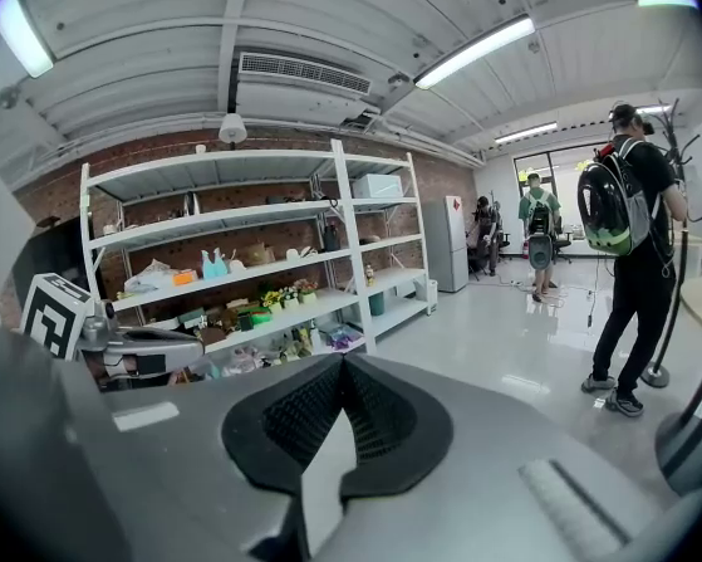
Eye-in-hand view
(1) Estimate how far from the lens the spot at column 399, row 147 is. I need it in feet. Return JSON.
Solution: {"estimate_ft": 8.5}
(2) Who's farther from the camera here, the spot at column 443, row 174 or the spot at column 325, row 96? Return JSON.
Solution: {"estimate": "spot at column 443, row 174"}
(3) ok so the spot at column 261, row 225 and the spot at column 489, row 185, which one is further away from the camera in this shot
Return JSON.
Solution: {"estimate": "spot at column 489, row 185"}
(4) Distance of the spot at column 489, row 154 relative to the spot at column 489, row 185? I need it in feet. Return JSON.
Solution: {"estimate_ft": 2.6}
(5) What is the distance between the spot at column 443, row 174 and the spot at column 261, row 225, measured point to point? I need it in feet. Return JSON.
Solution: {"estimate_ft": 11.9}
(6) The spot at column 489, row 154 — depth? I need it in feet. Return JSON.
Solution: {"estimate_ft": 11.7}
